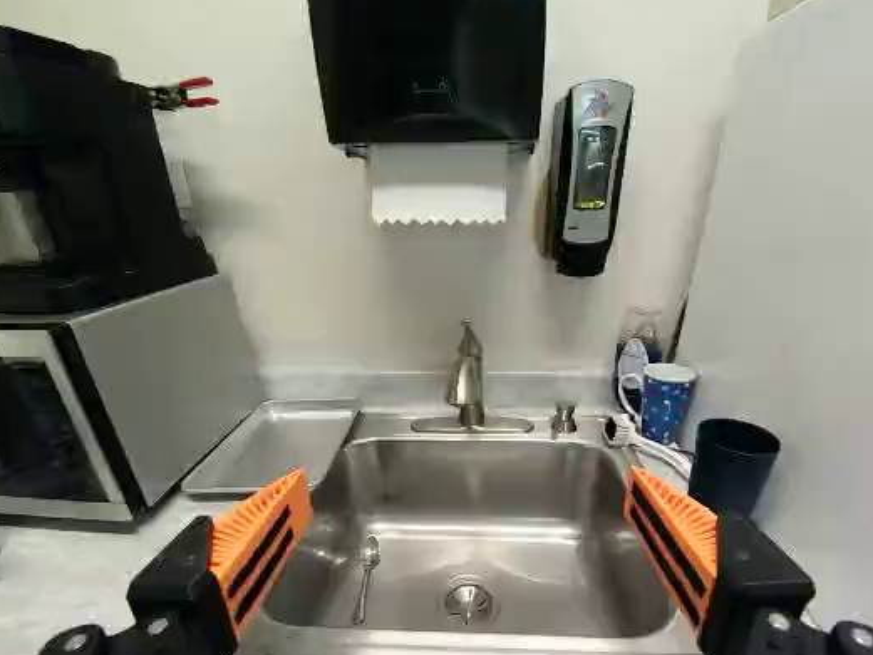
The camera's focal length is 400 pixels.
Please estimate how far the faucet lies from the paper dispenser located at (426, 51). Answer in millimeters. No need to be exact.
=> approx. 434 mm
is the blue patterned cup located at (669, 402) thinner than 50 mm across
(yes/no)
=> no
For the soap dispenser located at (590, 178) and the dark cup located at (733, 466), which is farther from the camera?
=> the soap dispenser
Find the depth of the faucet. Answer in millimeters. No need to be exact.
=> approx. 635 mm
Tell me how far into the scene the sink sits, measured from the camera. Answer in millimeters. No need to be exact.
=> approx. 859 mm
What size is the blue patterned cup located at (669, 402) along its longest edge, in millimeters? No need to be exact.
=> approx. 154 mm
